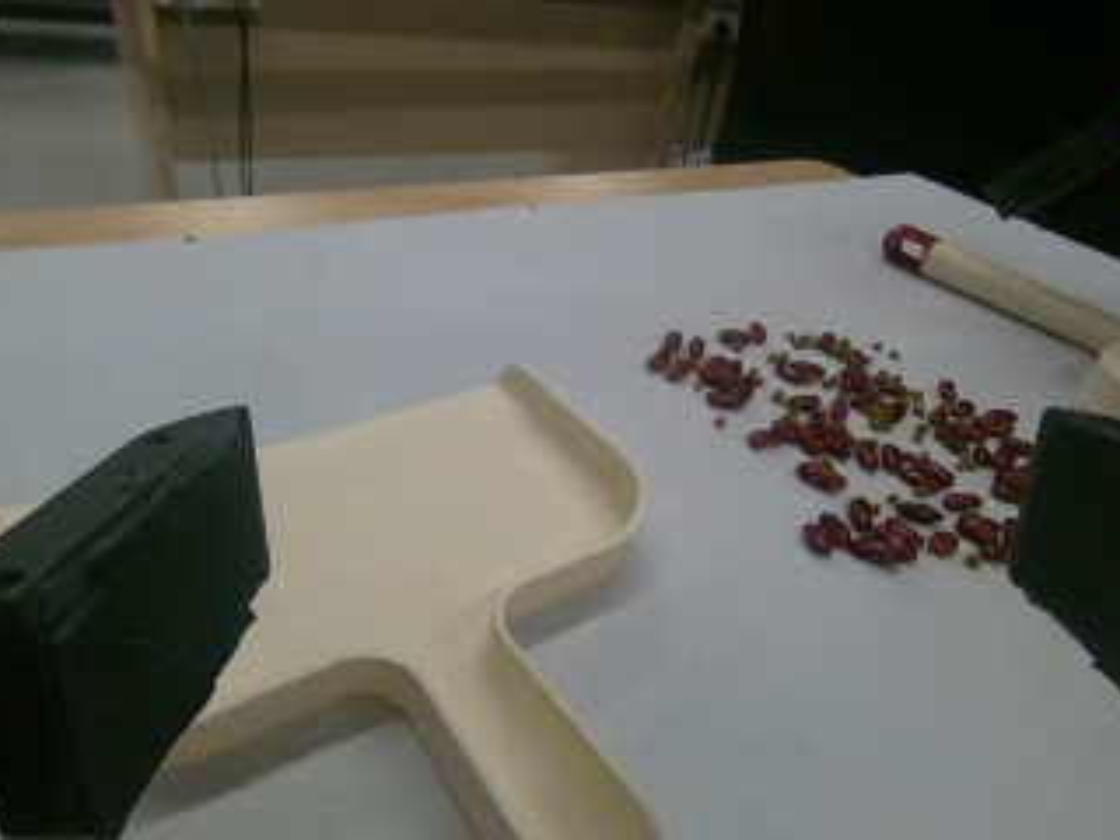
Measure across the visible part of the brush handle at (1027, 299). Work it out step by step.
Actual size ≈ 13.8 cm
Edges: (888, 238), (1115, 339)
Size in pixels = √((1115 - 888)² + (339 - 238)²) = 248 px
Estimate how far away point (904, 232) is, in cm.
47.9
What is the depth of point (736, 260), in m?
0.450
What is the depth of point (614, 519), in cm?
23.7
